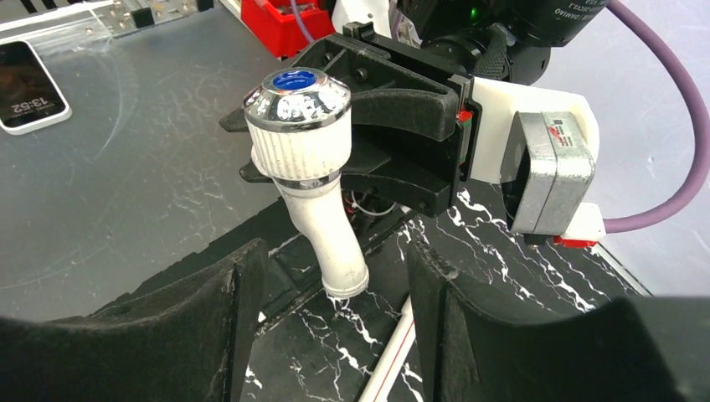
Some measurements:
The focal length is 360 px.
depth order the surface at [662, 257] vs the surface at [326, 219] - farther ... the surface at [662, 257]
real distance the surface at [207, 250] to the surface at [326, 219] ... 0.348m
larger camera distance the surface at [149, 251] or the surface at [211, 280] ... the surface at [149, 251]
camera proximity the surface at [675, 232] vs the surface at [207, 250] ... the surface at [207, 250]
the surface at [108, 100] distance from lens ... 0.514m
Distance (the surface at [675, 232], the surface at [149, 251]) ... 0.733m
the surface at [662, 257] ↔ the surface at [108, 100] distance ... 0.876m
